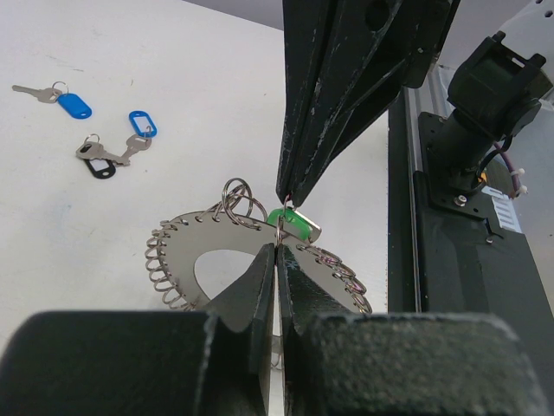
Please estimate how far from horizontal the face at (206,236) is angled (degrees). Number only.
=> 86
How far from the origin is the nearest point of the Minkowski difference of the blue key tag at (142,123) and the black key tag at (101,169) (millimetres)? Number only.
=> 49
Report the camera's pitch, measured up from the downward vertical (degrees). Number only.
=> 41
